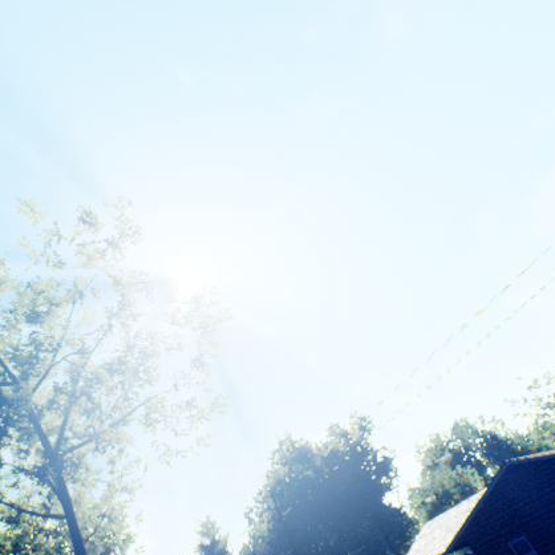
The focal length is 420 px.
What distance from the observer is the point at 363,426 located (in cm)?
7581

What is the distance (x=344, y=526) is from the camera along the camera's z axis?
67.4 m

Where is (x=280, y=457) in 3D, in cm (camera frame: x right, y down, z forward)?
(21, 3447, 7713)

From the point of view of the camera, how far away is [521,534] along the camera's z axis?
22776 mm

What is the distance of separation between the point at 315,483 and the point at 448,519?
49.0 meters

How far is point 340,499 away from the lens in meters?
62.1

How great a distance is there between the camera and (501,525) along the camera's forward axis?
77.2 feet

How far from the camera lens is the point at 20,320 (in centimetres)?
1722

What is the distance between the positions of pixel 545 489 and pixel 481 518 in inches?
156

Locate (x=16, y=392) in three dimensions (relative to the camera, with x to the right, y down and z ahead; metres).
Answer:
(-10.24, 4.59, 14.99)

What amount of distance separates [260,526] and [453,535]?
52274 millimetres

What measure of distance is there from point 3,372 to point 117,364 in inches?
198

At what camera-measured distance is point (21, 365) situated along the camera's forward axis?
50.3 feet

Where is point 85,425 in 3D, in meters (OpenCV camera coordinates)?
(-10.74, 8.41, 21.65)

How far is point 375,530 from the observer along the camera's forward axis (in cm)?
6624

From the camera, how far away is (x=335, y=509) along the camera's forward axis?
62764 millimetres
